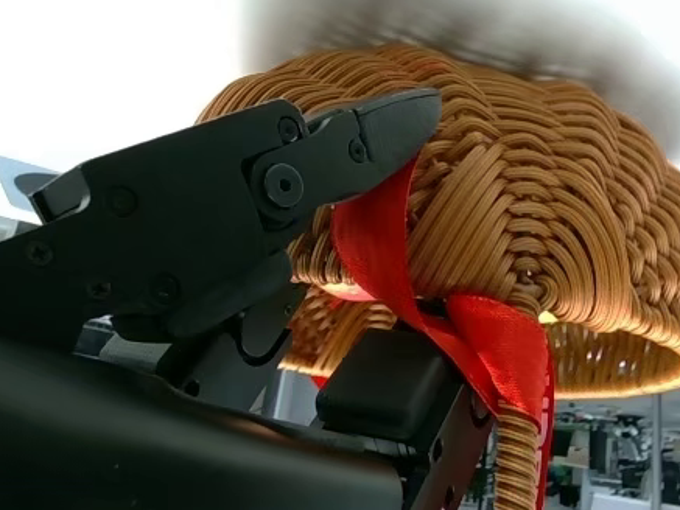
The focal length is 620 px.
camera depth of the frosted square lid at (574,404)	No frosted square lid visible
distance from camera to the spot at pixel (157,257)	0.08 meters
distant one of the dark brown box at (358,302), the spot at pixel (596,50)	Dark brown box not visible
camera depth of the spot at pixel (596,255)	0.14 meters
